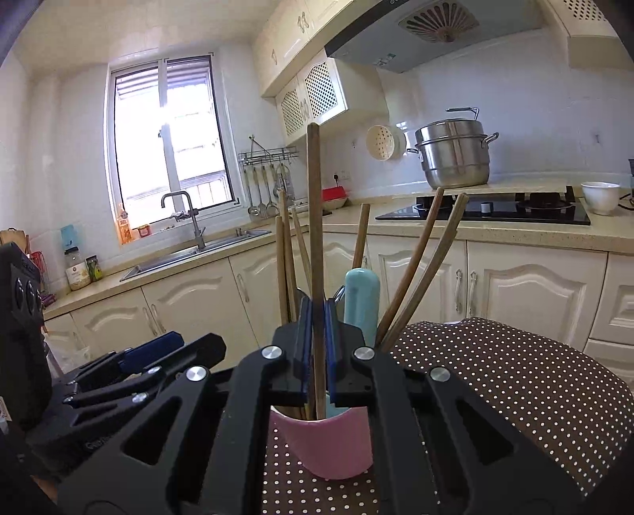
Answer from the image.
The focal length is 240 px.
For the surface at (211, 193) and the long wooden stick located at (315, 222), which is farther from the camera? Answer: The surface at (211, 193)
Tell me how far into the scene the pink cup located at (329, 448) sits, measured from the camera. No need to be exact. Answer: ~13 centimetres
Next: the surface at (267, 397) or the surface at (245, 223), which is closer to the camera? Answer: The surface at (267, 397)
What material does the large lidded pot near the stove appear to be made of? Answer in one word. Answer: Metal
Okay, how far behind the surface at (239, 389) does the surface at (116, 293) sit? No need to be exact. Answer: ~71 centimetres
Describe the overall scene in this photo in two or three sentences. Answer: A kitchen with cream cabinets, a sink below a bright window, and a stovetop with a lidded pot beside it is seen from behind black gripper fingers. In the foreground, a pink cup holding wooden sticks and a light teal-handled item stands on a round surface with a dark, white-dotted cover. A second black robotic gripper is visible on the left.
